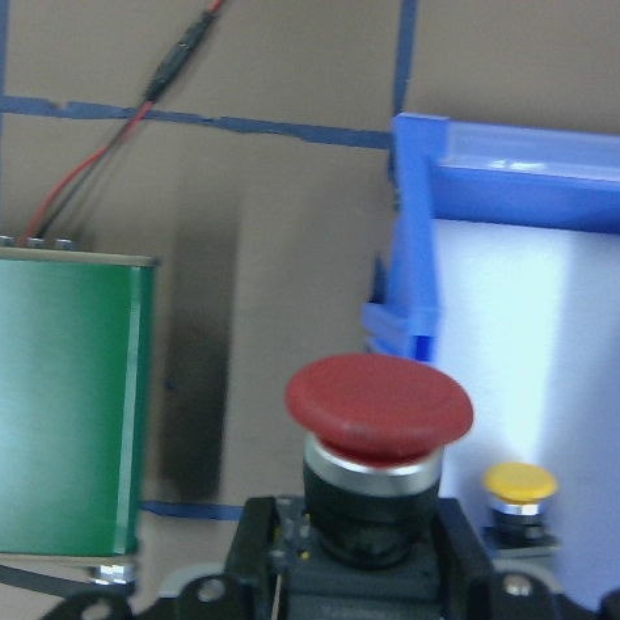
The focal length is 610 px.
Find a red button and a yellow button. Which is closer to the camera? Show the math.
Red button: at (379, 409), depth ≈ 12.6 cm
Yellow button: at (517, 484), depth ≈ 33.2 cm
Compare the depths: 12.6 < 33.2
Closer to the camera: red button
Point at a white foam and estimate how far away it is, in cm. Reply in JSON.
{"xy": [562, 324], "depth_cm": 35.2}
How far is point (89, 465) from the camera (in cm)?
31.0
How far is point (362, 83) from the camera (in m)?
0.362
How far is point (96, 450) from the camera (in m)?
0.310
